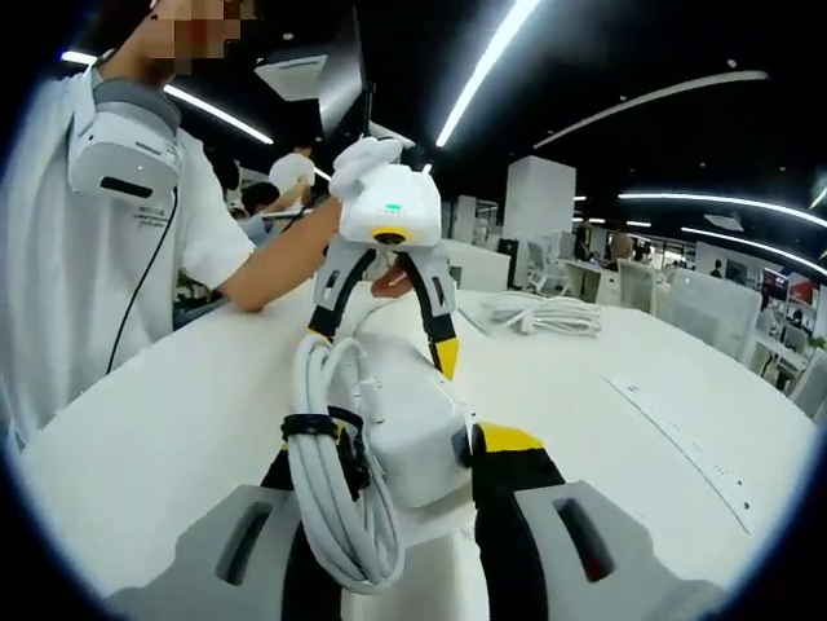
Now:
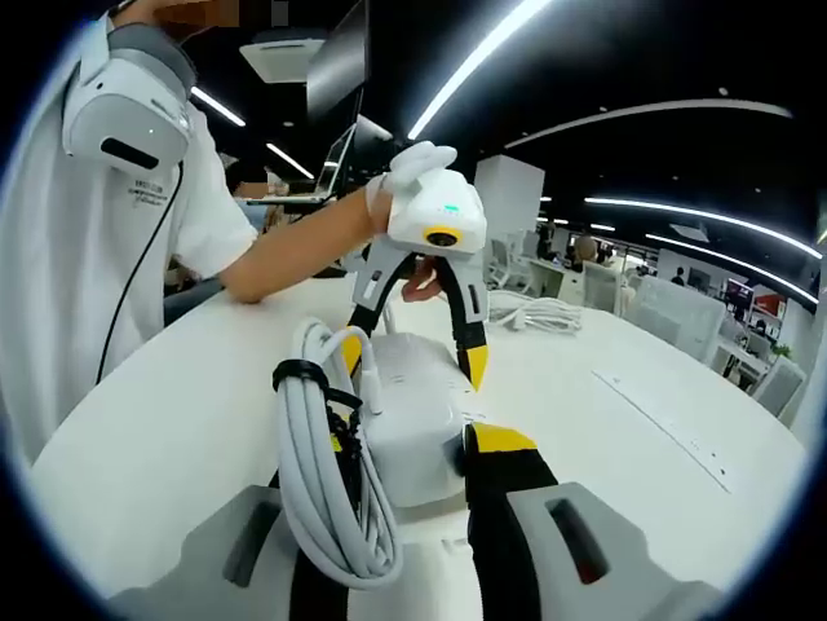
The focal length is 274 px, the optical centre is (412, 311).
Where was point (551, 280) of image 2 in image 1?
[589, 281]
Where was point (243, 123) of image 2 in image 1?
[271, 141]
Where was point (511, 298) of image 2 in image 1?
[519, 298]
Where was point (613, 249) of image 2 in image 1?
[650, 245]
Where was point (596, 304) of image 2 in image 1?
[632, 304]
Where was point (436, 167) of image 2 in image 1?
[378, 165]
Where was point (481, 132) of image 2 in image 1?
[507, 134]
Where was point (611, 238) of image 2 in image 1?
[649, 235]
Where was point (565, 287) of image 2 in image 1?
[602, 288]
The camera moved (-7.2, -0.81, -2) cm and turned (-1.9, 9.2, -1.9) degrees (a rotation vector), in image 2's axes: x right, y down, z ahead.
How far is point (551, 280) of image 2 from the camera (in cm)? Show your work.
Match in image 1: (589, 281)
Lens distortion: too large to triangulate
Depth ≈ 302.7 cm
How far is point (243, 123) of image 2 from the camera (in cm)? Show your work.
Match in image 1: (271, 141)
Lens distortion: too large to triangulate
Depth ≈ 312.5 cm
